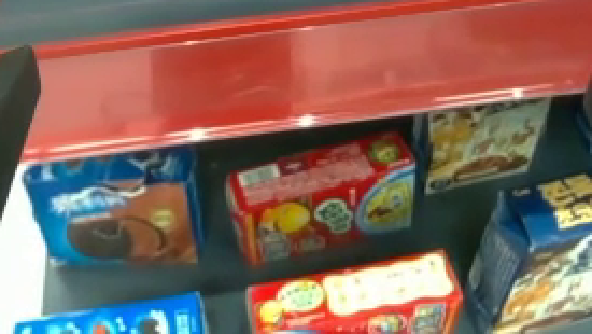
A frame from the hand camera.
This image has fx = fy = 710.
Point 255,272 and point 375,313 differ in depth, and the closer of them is point 375,313.
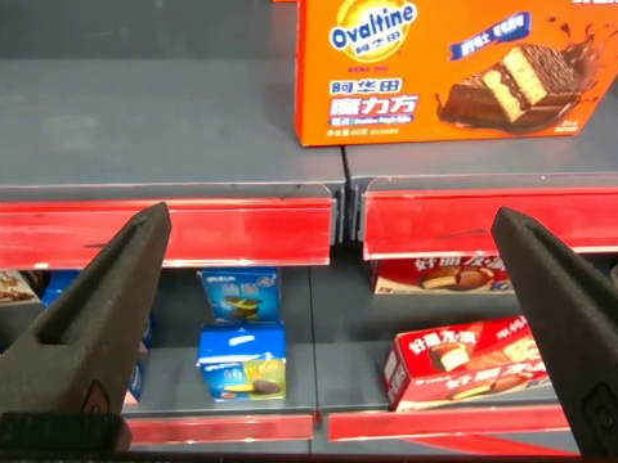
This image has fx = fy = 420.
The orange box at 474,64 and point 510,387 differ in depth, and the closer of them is the orange box at 474,64.
